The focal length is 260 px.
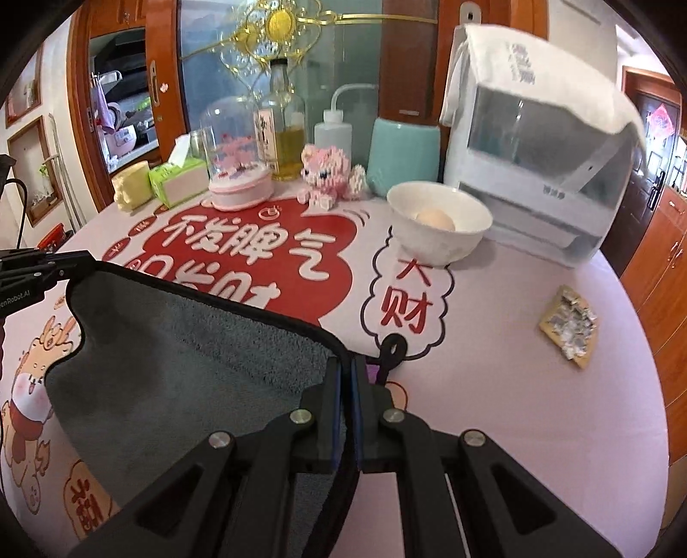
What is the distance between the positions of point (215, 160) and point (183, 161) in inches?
3.49

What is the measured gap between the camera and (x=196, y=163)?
1.256 feet

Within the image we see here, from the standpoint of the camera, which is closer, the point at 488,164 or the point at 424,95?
the point at 488,164

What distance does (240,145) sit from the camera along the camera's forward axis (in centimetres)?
33.3

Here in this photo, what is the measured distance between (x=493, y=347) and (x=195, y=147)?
0.579 m

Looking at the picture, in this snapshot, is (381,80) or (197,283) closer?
(197,283)

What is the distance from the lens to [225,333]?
0.155m

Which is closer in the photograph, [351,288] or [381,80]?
[351,288]

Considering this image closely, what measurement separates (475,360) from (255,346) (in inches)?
6.68

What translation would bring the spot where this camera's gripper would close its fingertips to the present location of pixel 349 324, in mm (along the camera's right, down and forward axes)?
(3, -12, 91)

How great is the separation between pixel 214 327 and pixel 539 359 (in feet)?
0.892

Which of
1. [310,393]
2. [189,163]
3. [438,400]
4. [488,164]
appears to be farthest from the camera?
[189,163]

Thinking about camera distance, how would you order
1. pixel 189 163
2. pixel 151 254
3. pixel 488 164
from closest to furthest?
pixel 488 164, pixel 151 254, pixel 189 163

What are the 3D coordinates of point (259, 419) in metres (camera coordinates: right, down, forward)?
(-0.054, 0.079, 0.147)

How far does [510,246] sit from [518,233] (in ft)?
0.076

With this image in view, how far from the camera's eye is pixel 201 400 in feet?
0.504

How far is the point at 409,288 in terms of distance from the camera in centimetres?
25.1

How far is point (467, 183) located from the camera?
26.6 cm

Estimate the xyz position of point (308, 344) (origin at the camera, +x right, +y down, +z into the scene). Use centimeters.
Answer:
(-1.9, 2.5, 13.2)

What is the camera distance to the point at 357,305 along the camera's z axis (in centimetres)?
23.5

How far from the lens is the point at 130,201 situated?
379 mm

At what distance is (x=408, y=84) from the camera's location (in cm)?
34.3

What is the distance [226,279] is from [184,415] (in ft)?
0.499

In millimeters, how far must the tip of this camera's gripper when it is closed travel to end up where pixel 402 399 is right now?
71

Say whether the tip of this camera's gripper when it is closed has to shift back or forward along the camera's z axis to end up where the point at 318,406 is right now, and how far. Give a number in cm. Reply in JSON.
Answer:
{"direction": "back", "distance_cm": 4.6}

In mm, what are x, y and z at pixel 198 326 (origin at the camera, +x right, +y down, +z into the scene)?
(-103, 22, 164)

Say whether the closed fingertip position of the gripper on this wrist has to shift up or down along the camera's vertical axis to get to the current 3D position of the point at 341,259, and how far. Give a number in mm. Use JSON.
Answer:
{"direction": "up", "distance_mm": 74}
